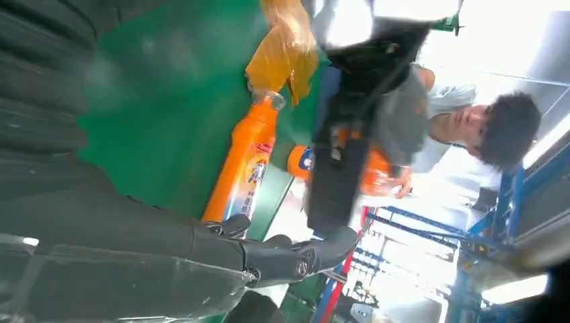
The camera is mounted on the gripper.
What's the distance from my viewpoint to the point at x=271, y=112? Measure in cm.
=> 51.2 cm
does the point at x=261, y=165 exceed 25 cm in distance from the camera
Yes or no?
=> Yes
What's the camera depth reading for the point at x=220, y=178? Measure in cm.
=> 48.3 cm
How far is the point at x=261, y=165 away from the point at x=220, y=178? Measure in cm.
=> 7.2 cm
